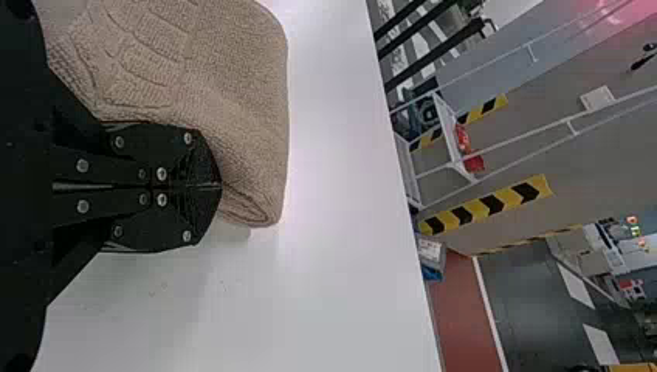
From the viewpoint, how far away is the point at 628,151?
158.3 cm

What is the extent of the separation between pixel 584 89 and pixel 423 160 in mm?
988

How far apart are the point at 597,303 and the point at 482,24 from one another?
7513 millimetres

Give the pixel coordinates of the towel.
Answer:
(240, 99)

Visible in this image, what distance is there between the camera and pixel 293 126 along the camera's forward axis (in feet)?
1.073

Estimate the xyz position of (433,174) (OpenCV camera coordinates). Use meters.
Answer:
(0.672, -0.069, 2.273)

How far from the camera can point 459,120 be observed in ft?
7.565

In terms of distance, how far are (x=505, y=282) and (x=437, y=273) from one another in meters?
1.677

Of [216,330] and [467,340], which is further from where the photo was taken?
[467,340]

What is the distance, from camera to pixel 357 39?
53.4cm

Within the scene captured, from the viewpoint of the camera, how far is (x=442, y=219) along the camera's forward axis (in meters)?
2.149

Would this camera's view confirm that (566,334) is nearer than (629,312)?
Yes

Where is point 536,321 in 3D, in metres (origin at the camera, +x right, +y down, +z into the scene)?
(2.100, 1.417, 3.443)

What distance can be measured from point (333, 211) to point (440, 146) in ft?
7.076

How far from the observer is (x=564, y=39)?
1.934 meters

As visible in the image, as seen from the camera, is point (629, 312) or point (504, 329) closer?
point (504, 329)

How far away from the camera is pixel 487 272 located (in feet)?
9.765

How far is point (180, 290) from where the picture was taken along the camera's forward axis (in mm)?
186
